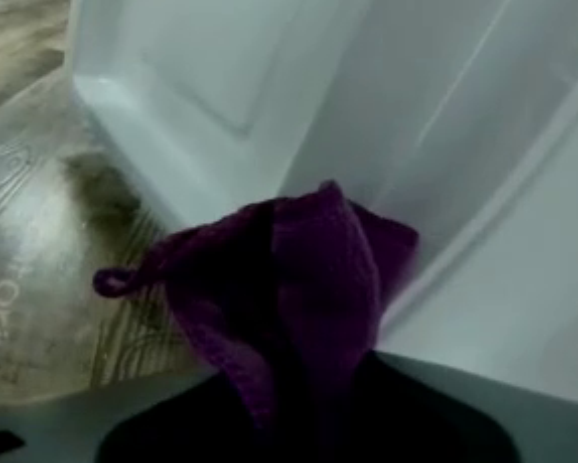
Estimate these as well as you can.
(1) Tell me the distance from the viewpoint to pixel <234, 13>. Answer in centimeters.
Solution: 14.1 cm
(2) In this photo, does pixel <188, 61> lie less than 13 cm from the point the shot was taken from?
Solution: No
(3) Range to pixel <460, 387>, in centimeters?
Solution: 6.9 cm
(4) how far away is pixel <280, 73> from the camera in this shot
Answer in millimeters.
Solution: 136 mm
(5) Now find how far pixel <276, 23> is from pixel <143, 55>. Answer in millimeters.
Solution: 126 mm
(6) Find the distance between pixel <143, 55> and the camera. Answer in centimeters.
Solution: 19.5 cm
